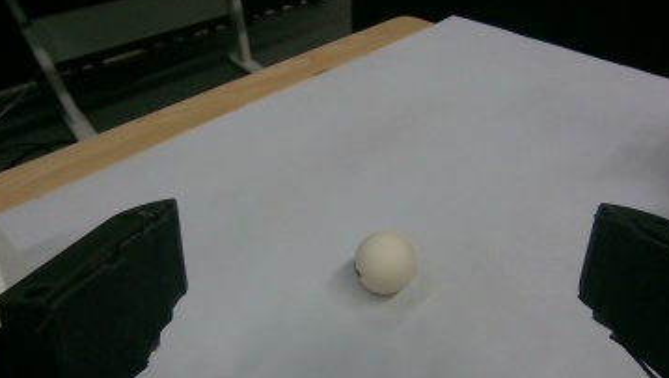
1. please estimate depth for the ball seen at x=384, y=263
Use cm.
Looks like 24.5 cm.
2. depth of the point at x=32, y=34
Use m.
Roughly 1.330 m from the viewpoint.
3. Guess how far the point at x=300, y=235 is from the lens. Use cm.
It's about 30.8 cm away.
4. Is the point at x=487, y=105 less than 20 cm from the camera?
no
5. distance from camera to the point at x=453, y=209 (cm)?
It's about 32.3 cm away.
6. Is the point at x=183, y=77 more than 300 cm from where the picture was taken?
no
